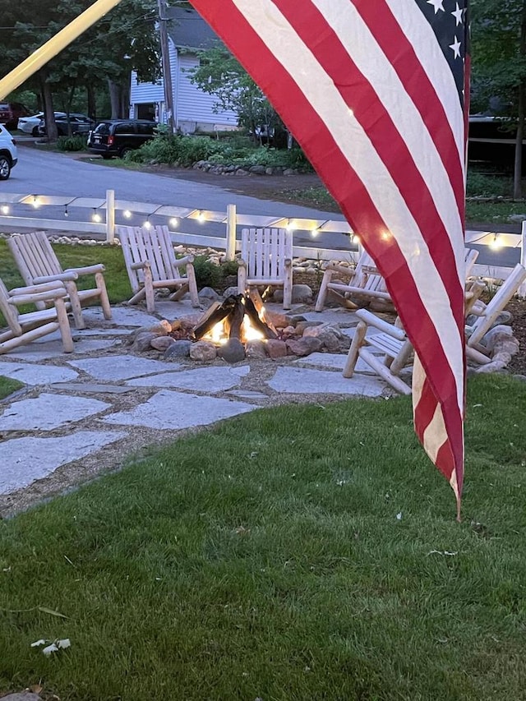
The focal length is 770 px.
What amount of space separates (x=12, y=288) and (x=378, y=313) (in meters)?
4.18

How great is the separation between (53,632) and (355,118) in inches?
82.4

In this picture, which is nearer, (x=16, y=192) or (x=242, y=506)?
(x=242, y=506)

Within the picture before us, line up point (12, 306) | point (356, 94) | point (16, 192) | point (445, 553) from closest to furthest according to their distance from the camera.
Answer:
point (356, 94)
point (445, 553)
point (12, 306)
point (16, 192)

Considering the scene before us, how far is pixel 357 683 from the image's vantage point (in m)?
2.47

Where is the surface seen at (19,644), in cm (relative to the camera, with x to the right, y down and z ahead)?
(-84, 101, 263)

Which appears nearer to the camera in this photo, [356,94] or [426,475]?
[356,94]

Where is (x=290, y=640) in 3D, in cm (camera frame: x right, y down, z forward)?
(10, 100, 266)

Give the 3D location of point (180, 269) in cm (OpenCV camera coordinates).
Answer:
(-107, -104, 990)

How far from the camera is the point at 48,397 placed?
5449mm

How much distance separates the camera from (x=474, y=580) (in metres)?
3.04

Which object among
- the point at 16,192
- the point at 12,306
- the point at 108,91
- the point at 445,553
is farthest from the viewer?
the point at 108,91

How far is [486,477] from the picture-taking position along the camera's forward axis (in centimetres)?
402

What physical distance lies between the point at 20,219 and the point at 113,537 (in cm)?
1033

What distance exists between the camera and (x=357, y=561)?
10.4 feet

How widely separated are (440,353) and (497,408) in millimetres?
3683

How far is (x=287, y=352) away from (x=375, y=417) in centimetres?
196

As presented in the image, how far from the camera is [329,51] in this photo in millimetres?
1484

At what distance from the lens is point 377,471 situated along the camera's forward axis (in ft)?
13.3

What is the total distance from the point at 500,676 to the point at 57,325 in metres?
5.25

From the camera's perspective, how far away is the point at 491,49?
57.6ft

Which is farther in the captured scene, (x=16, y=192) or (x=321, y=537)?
(x=16, y=192)

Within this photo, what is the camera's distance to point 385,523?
11.5 ft
